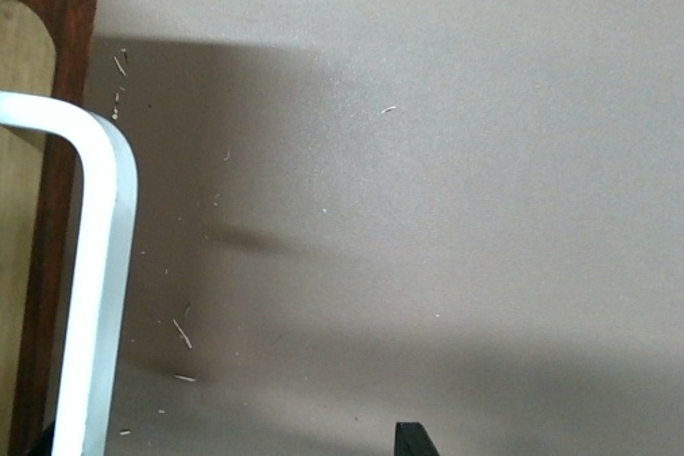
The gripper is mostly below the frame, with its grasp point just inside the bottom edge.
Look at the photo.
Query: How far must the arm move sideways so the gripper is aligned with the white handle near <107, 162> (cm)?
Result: left 2.3 centimetres
